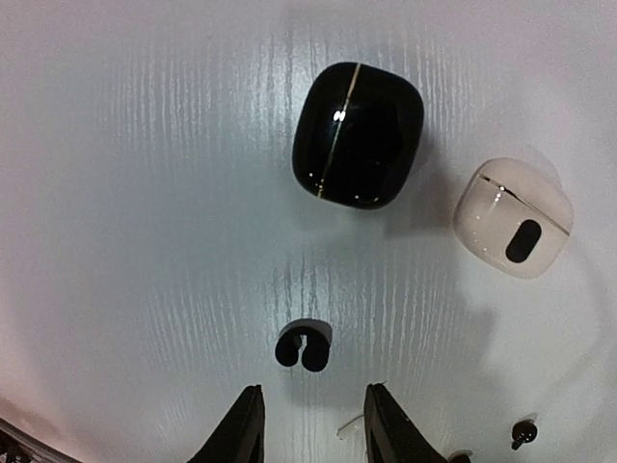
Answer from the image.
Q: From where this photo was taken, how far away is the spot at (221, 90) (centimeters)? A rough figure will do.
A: 13
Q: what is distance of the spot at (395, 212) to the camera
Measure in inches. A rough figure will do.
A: 5
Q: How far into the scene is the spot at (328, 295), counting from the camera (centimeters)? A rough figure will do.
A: 15
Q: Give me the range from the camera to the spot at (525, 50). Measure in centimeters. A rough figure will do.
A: 11
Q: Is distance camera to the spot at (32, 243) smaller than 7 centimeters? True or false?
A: False
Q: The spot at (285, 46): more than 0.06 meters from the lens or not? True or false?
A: True
